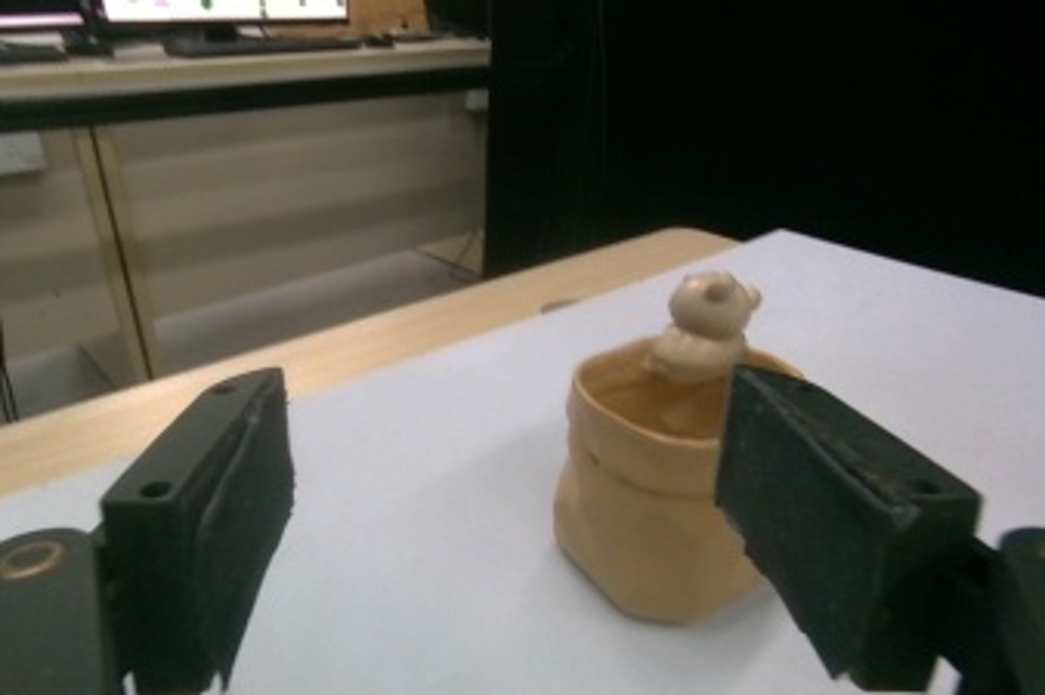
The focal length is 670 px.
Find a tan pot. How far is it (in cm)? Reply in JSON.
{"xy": [650, 495], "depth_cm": 20.1}
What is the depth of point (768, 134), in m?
0.992
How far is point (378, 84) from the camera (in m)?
1.091
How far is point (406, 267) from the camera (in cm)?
226.0
